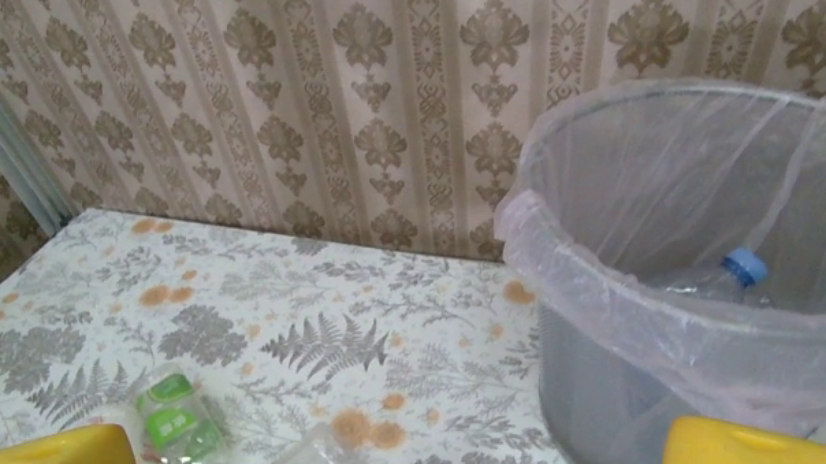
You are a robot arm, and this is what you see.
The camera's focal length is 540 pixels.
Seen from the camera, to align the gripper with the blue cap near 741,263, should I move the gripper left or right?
right

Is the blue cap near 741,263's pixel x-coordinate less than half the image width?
no

